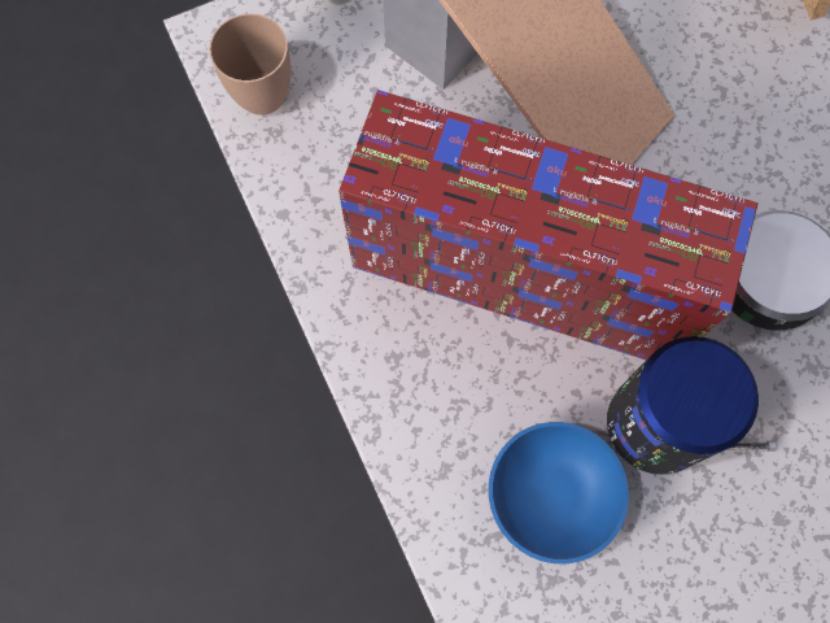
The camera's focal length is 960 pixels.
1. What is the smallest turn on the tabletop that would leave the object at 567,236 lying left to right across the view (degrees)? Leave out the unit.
18
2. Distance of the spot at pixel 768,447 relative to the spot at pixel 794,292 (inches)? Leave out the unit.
4.4
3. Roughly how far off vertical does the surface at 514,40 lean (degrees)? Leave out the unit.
53
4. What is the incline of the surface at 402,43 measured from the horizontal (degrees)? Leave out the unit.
90
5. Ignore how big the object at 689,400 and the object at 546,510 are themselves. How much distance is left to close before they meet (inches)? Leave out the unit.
0.3
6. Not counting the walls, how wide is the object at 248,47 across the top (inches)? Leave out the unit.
2.2
